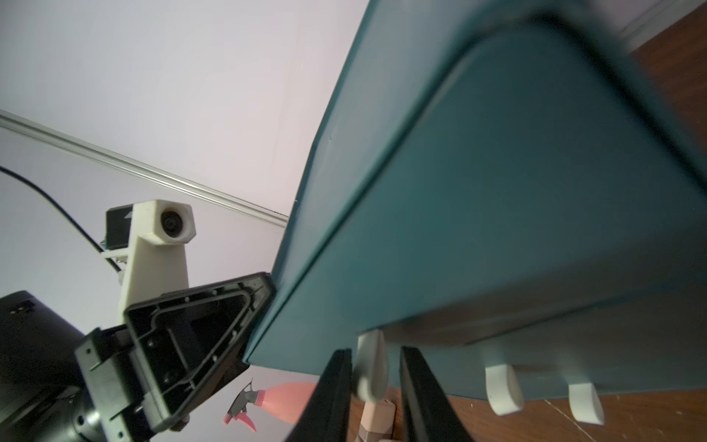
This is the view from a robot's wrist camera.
- the top tab handle at pixel (371, 368) observed depth (millimetres): 86
